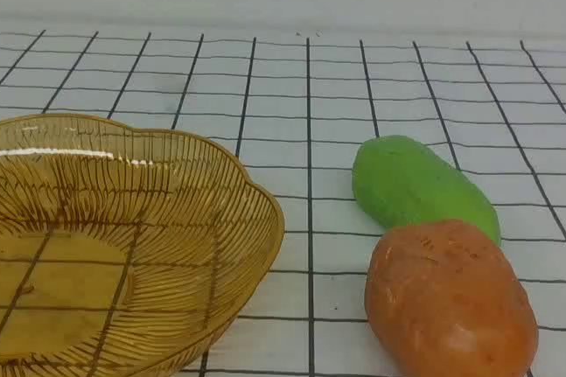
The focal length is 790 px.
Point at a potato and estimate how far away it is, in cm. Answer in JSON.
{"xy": [452, 323], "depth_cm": 30.2}
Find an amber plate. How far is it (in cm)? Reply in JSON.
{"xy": [5, 266], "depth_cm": 41.2}
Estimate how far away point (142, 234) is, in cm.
43.7
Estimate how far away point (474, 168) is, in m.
0.520
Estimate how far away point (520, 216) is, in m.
0.471
